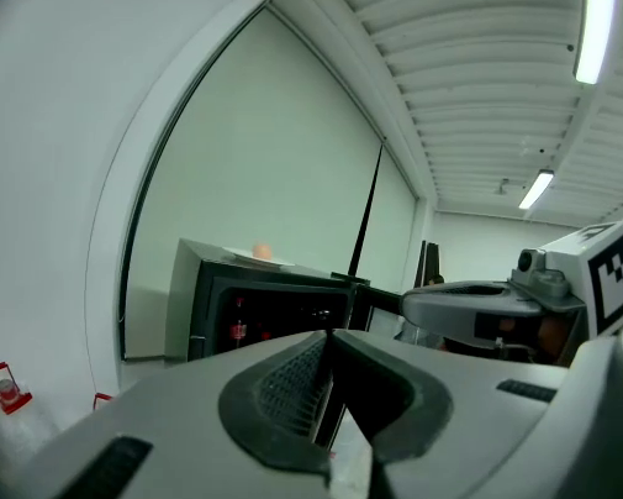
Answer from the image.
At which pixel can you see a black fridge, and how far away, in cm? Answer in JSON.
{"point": [212, 295], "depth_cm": 25}
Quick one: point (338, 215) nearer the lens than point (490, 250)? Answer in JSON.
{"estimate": true}
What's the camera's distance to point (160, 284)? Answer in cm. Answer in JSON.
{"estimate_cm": 70}
